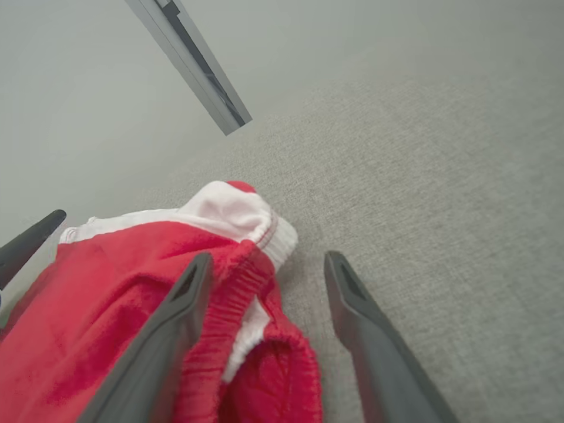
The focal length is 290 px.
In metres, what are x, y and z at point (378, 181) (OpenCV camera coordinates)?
(0.047, -0.014, 0.145)

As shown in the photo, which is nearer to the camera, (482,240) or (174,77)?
(482,240)

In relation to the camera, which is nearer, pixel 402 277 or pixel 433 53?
pixel 402 277

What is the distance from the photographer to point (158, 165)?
637 millimetres

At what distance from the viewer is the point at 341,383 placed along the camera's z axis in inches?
3.58

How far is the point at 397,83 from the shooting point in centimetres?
20.5

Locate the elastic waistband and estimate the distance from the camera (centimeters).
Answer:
[241, 276], 10.7 centimeters

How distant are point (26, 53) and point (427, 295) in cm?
69.7

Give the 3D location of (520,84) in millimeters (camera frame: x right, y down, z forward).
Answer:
(115, -61, 147)

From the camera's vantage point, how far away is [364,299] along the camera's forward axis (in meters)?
0.083

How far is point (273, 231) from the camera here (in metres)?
0.114

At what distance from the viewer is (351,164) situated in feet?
0.541

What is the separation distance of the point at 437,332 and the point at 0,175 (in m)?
0.852

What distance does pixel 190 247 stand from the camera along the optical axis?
12.1cm

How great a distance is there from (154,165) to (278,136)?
19.34 inches

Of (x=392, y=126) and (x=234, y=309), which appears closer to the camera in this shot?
(x=234, y=309)

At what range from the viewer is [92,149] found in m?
0.596

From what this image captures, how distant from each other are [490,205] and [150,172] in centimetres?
65.7
